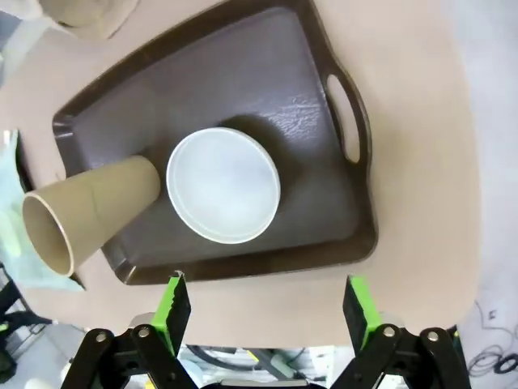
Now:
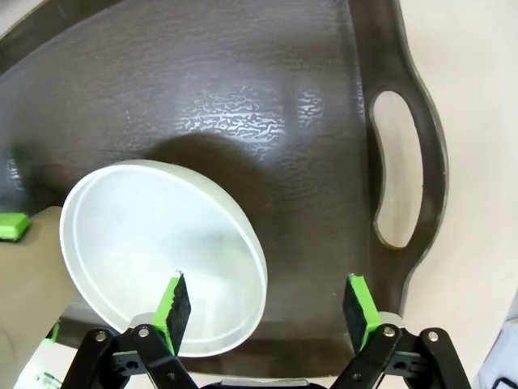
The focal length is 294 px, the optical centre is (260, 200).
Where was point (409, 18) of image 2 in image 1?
[340, 30]
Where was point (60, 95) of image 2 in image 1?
[152, 105]
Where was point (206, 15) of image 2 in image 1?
[232, 53]
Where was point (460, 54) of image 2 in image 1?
[377, 42]
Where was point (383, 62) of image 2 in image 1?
[324, 60]
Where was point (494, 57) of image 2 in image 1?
[402, 37]
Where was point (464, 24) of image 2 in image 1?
[376, 22]
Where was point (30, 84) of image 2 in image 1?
[129, 101]
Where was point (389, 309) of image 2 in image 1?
[367, 209]
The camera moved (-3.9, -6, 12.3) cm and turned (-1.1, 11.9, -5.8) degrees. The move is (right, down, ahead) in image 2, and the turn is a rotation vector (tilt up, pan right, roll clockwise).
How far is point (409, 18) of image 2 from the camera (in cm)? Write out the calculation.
Match in image 1: (340, 30)
Lens distortion: too large to triangulate
Estimated depth ≈ 12.0 cm
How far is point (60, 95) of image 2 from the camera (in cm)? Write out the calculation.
Match in image 1: (152, 105)
Lens distortion: too large to triangulate
Estimated depth ≈ 15.8 cm
